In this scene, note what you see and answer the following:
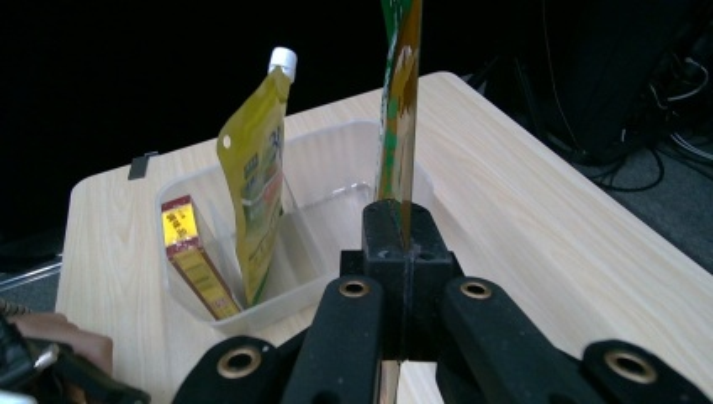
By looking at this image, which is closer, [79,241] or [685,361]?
[685,361]

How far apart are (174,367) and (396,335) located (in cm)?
32.1

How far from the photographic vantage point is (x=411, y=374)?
307 millimetres

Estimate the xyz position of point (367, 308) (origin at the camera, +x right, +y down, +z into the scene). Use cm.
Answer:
(0.2, 1.9, 6.5)

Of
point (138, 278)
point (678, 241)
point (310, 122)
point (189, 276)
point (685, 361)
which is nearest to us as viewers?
point (189, 276)

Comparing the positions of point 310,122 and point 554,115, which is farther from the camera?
point 554,115

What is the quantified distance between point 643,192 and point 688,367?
1233 mm

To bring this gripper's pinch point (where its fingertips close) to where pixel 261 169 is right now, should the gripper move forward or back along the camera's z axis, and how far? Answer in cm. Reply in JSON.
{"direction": "forward", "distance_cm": 14.5}

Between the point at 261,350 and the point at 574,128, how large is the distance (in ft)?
4.939

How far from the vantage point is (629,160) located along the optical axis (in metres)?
1.375

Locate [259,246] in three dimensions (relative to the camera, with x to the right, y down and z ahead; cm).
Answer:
(-7.7, 3.6, 29.2)

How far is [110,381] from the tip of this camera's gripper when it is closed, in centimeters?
20.1

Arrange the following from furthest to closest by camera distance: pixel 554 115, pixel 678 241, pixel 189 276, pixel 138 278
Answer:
pixel 554 115, pixel 678 241, pixel 138 278, pixel 189 276

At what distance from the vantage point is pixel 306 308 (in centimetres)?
35.4

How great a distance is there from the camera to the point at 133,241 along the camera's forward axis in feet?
1.392

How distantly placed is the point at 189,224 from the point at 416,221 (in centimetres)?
21.8

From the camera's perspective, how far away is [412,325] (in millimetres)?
79

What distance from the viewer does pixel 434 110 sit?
1.829 ft

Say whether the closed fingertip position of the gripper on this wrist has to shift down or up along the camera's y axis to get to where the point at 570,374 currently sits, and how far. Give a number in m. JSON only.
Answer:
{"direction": "down", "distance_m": 0.017}

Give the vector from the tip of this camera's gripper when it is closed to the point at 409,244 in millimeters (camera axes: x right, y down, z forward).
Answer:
(3, 3, -28)

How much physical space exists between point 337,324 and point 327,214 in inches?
14.62

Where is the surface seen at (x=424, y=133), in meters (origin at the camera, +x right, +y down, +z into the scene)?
(0.098, -0.097, 0.522)

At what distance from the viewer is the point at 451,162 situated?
0.478 m

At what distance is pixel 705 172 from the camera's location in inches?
51.60

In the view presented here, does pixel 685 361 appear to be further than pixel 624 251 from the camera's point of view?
No

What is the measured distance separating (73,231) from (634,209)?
1.512 m

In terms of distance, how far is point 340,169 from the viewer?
0.431 metres
